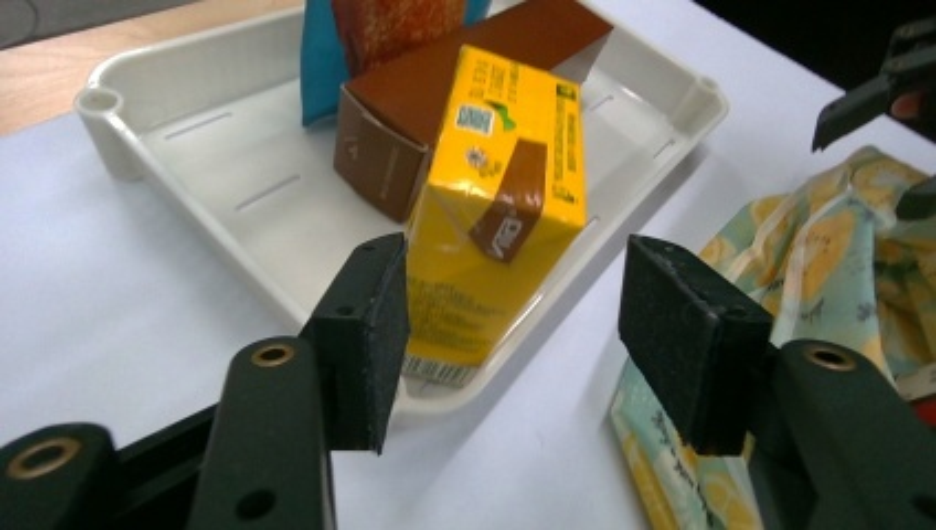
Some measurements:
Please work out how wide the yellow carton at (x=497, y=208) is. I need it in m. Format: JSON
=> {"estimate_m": 0.039}
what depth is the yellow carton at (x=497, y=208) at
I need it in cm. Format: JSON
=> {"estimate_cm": 11.3}
